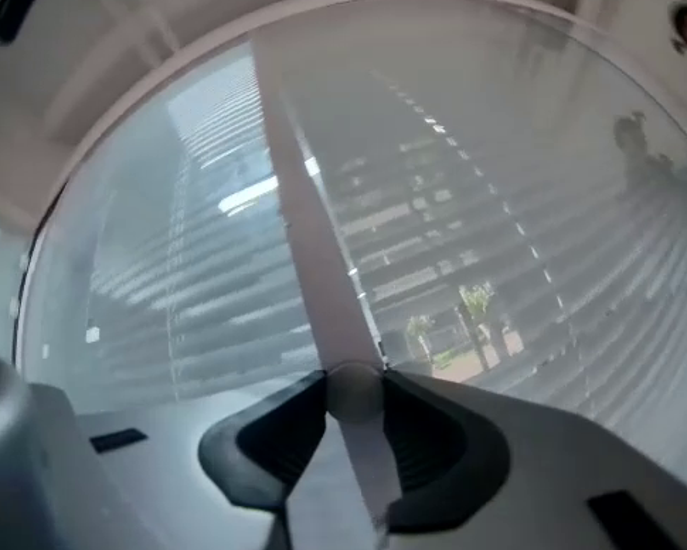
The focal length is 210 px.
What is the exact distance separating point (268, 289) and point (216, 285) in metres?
0.058

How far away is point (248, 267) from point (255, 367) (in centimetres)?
8.3

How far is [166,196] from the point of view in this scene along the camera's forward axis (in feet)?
0.807

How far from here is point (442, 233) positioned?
0.505ft

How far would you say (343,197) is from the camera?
177 mm

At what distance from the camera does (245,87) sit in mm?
310

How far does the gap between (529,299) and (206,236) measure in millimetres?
295

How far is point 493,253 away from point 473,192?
0.058 metres

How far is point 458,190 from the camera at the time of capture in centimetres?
16.2

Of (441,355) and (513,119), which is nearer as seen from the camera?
(441,355)

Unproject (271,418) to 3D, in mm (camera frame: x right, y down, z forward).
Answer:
(-26, 52, 68)

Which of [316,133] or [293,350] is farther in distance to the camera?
[316,133]

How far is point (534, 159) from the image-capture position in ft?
0.509

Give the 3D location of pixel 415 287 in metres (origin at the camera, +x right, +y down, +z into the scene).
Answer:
(0.051, 0.009, 0.145)

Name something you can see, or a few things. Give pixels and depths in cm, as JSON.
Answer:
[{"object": "small round knob", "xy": [351, 394], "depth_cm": 10.5}]

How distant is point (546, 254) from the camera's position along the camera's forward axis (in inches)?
5.12

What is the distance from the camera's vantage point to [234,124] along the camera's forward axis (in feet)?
0.873

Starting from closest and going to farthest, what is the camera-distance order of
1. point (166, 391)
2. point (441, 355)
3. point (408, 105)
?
point (441, 355) < point (166, 391) < point (408, 105)
